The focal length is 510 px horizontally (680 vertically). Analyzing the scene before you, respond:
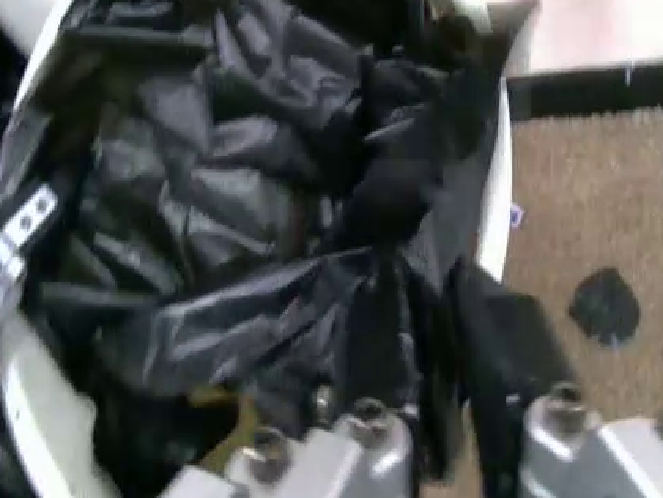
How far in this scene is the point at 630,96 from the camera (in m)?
0.550

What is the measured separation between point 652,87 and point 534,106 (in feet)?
0.414

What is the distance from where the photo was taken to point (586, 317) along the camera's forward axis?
50.3 centimetres

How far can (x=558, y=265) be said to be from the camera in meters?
0.533

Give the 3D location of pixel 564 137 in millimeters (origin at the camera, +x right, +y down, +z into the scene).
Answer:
(276, -99, 583)

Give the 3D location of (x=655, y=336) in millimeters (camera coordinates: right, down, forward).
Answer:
(320, 64, 469)

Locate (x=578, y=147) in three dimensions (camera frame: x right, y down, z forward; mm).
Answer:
(288, -89, 572)

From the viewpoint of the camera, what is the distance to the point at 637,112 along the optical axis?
1.831 ft

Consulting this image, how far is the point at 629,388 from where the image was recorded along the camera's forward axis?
462 mm

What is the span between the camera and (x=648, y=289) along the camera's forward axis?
487 mm

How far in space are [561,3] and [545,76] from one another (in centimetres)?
7.6

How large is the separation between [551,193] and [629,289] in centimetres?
11.8

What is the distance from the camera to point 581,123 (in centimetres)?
58.1

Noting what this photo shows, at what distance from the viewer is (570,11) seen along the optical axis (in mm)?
508

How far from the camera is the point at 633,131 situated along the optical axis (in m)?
0.552
